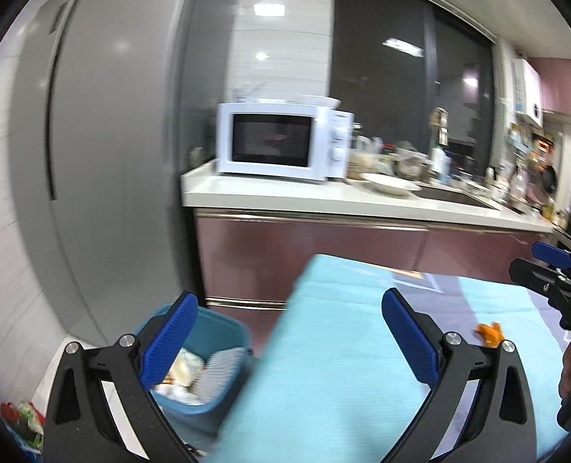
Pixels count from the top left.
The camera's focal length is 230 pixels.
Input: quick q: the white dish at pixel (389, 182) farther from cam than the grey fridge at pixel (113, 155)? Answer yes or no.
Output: Yes.
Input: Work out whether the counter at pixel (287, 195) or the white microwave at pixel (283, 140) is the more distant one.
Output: white microwave
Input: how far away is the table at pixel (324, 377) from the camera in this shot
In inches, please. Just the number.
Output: 9
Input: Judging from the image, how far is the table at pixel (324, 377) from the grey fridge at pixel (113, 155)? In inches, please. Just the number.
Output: 25
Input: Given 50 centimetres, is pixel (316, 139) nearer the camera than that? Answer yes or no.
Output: No.
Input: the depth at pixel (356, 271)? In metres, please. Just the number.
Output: 0.43
